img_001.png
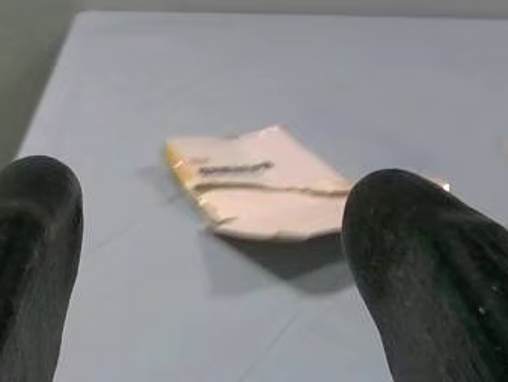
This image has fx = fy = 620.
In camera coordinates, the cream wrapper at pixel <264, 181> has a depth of 0.394 meters.
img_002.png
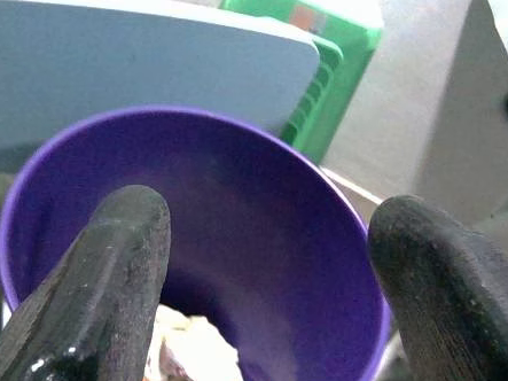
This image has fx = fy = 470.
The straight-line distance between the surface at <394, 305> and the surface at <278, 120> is 0.488 meters.
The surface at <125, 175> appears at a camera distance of 0.428 meters.
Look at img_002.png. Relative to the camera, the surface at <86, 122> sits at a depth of 0.367 meters.
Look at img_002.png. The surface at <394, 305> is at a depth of 0.097 meters.
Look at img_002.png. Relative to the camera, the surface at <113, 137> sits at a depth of 0.393 meters.
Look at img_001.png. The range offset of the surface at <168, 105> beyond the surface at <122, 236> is 0.167 meters.
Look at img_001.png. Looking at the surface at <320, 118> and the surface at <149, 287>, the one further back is the surface at <320, 118>.
